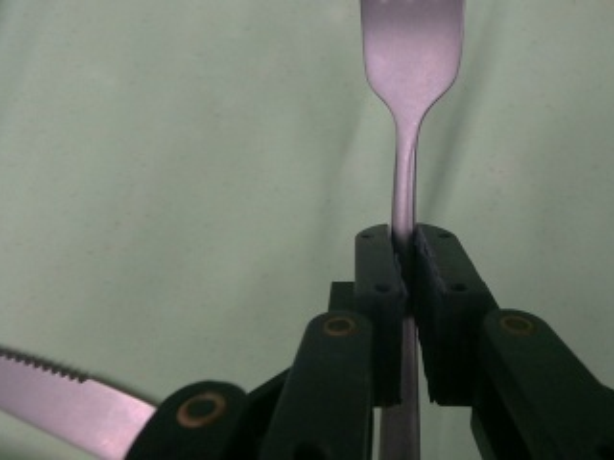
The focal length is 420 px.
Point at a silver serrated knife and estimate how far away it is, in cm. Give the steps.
Position in the image: (39, 390)
Edge pixels: (36, 427), (62, 365)
Apparent size = √((62 − 36)² + (427 − 365)²) = 67 px
Actual size ≈ 2.2 cm
Distance from the camera = focal length × actual size ÷ apparent size = 420 × 2.2 ÷ 67 = 13.8 cm
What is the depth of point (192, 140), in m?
0.14
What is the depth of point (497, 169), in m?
0.14
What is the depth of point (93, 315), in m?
0.14
